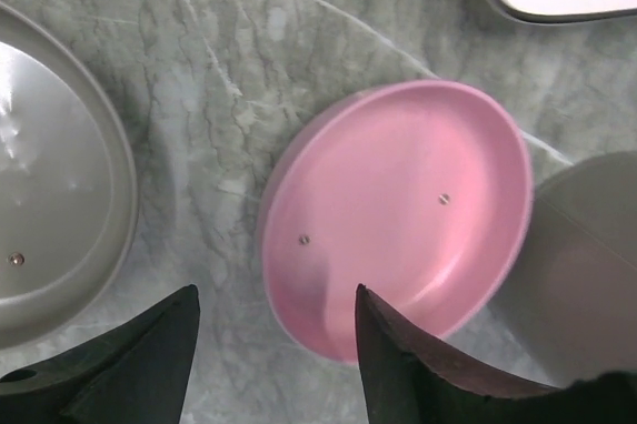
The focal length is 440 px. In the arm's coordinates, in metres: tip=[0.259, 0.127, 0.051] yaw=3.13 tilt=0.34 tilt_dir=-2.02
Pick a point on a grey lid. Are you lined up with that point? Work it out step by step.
Grey lid: at (3, 246)
Going straight down, the gripper lands at: (272, 289)
Error right in the image ≈ -0.098 m
Error up in the image ≈ 0.008 m
Image right, in the arm's axes = (cos(yaw), sin(yaw)) = (cos(3.13), sin(3.13)) = (-1.000, 0.012)
Image up, in the arm's axes = (-sin(yaw), cos(yaw)) = (-0.012, -1.000)
Move = error right × image right + error up × image up = -0.098 × (-1.000, 0.012) + 0.008 × (-0.012, -1.000) = (0.098, -0.009) m
Goal = tip + move = (0.259, 0.127) + (0.098, -0.009) = (0.357, 0.118) m
Length of the move = √(0.098² + (-0.009)²) = 0.098 m
Lined up (within 0.02 m)? 0.098 ≥ 0.02, so no
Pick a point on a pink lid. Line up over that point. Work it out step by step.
Pink lid: at (404, 216)
Going straight down, the gripper lands at: (272, 289)
Error right in the image ≈ 0.059 m
Error up in the image ≈ 0.006 m
Image right, in the arm's axes = (cos(yaw), sin(yaw)) = (cos(3.13), sin(3.13)) = (-1.000, 0.012)
Image up, in the arm's axes = (-sin(yaw), cos(yaw)) = (-0.012, -1.000)
Move = error right × image right + error up × image up = 0.059 × (-1.000, 0.012) + 0.006 × (-0.012, -1.000) = (-0.059, -0.005) m
Goal = tip + move = (0.259, 0.127) + (-0.059, -0.005) = (0.200, 0.122) m
Length of the move = √((-0.059)² + (-0.005)²) = 0.059 m
Lined up before the move (within 0.02 m)? 0.059 ≥ 0.02, so no
